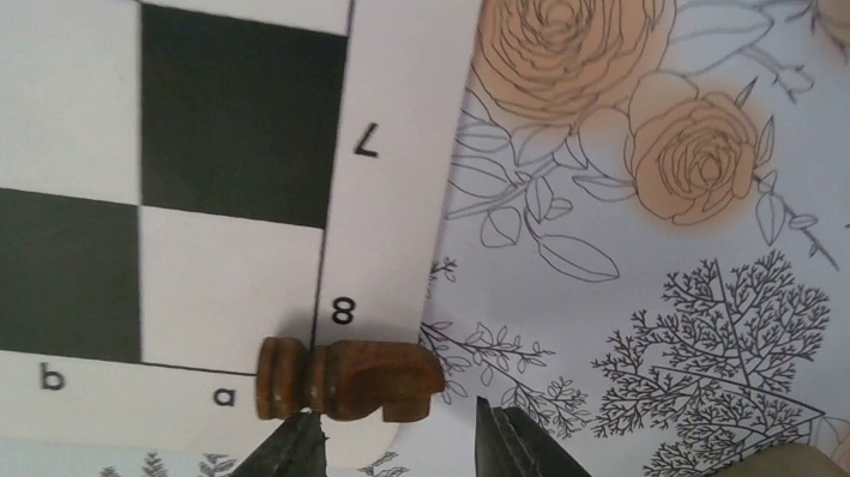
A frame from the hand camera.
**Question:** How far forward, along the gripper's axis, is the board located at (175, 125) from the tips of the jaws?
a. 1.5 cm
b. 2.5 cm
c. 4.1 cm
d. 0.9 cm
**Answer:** b. 2.5 cm

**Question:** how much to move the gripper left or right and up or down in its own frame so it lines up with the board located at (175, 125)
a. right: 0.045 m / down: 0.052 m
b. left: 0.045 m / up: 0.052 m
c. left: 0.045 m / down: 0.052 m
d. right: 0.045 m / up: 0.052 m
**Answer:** b. left: 0.045 m / up: 0.052 m

